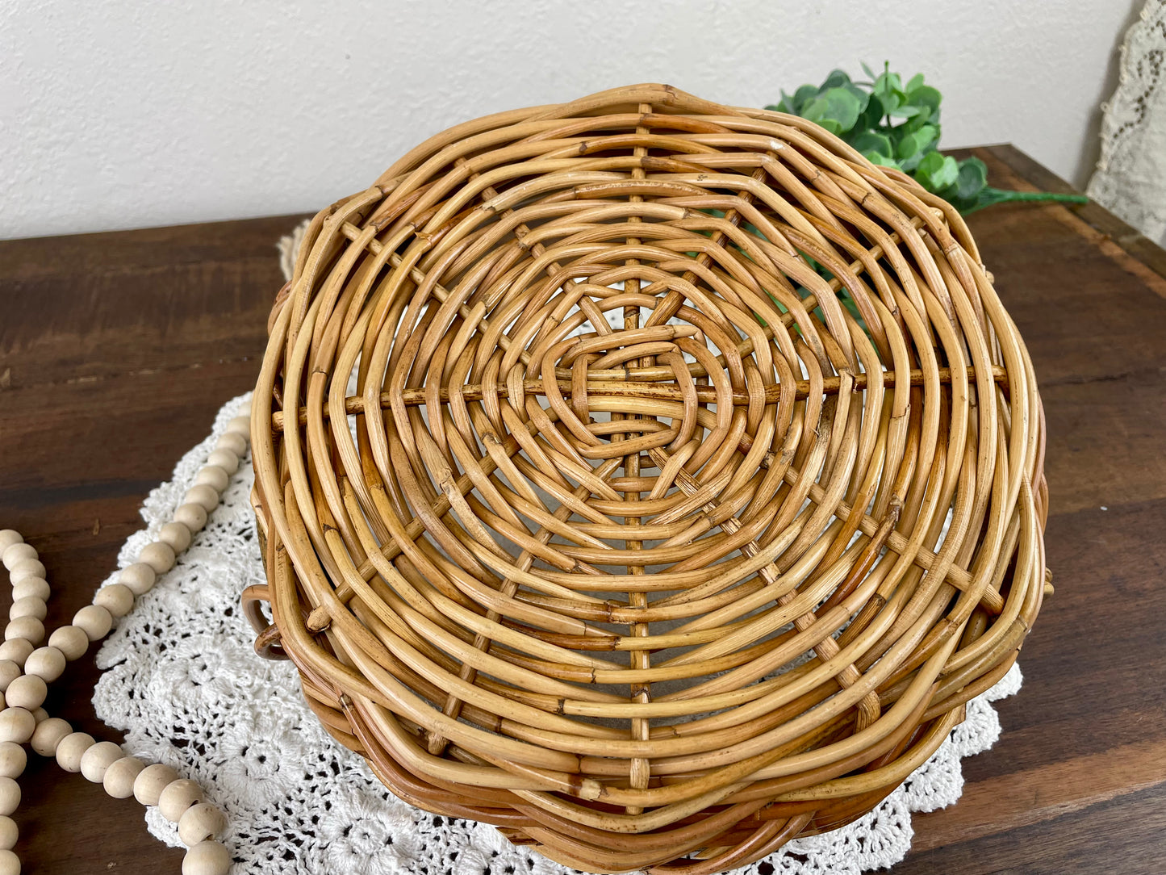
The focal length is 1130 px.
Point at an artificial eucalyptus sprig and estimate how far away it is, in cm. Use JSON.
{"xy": [901, 134], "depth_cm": 58.2}
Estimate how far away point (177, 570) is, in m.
0.473
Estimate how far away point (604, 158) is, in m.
0.437
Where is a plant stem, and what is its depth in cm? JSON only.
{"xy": [1018, 196], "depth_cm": 61.8}
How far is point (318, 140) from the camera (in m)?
0.682
